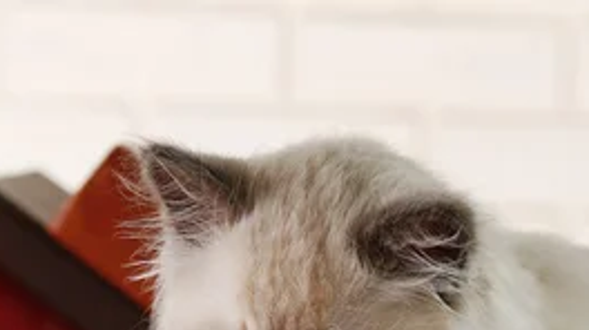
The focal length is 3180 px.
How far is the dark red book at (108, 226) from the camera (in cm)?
121.5
